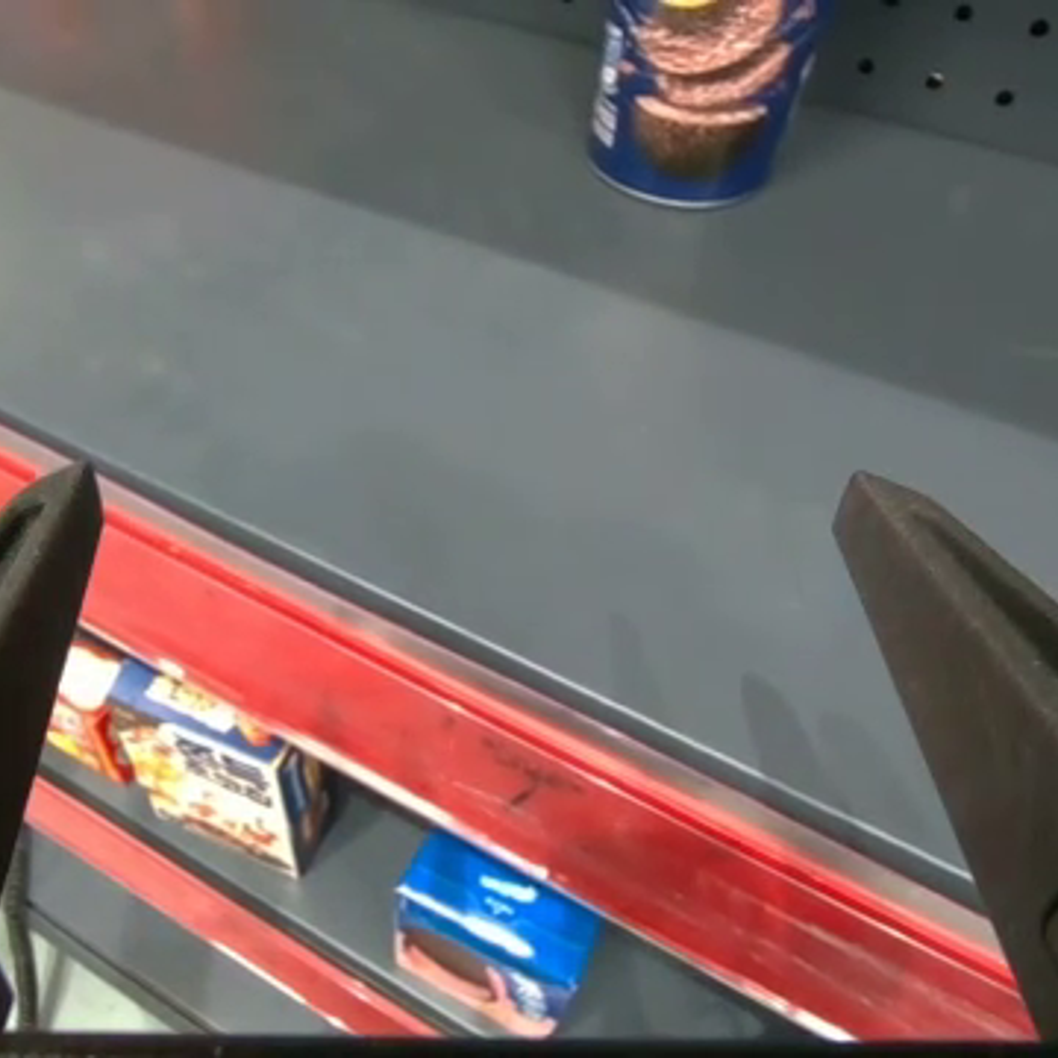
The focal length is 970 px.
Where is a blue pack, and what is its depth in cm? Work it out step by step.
Pixel: (501, 938)
Endpoints: (397, 888), (576, 983)
Size in the image = √((576 - 397)² + (983 - 888)²) = 203 px
Real size ≈ 8.9 cm
Distance from the camera = focal length × real size / size in the image = 970 × 8.9 / 203 = 42.5 cm
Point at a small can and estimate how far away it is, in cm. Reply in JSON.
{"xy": [700, 57], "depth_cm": 30.2}
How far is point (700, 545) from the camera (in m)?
0.242
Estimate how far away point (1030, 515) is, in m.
0.244
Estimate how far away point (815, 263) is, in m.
0.307
